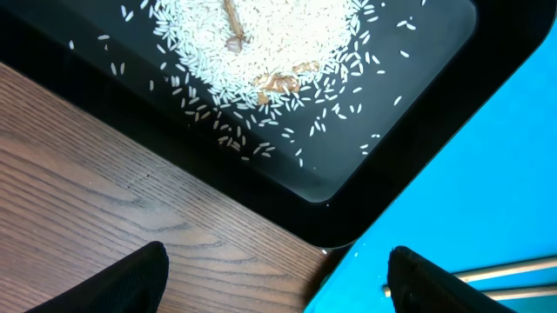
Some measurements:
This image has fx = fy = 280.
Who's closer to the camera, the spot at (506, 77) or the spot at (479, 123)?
the spot at (506, 77)
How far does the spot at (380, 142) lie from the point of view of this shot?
19.8 cm
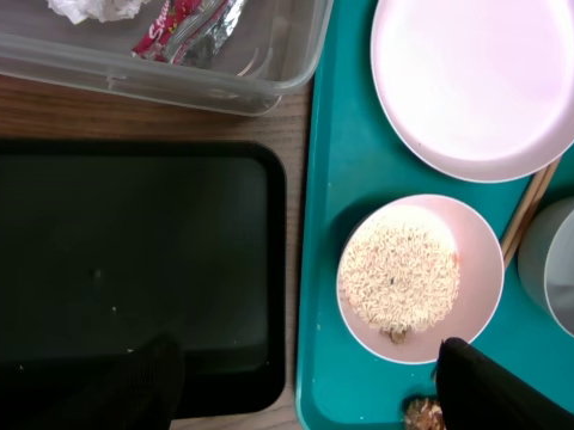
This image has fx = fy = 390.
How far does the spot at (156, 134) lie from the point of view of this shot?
27.8 cm
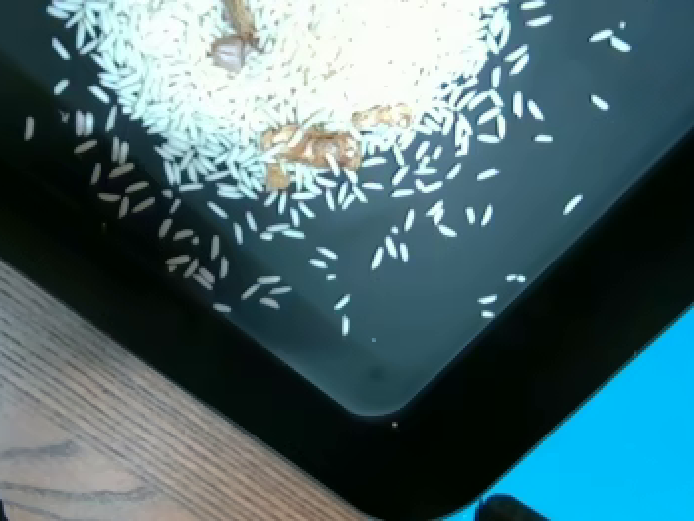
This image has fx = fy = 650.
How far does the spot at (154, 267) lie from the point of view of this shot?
18.6 cm
